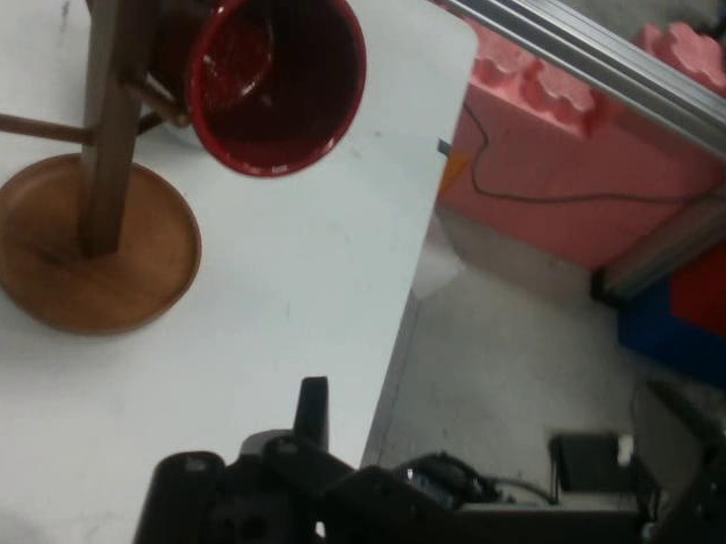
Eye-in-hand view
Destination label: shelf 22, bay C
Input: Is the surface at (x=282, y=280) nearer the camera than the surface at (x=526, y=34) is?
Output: yes
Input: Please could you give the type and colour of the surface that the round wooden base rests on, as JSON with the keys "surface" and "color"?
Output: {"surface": "table", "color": "white"}
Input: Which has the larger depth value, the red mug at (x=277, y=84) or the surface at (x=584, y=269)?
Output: the surface at (x=584, y=269)
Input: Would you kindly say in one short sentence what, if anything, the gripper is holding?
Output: The gripper is not holding anything.
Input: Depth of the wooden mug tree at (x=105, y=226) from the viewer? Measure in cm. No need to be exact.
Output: ~48 centimeters
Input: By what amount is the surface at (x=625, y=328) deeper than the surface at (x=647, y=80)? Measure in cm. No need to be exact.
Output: ~43 centimeters
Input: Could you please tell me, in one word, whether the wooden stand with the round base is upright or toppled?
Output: Upright
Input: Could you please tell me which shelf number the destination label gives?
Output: Shelf 22
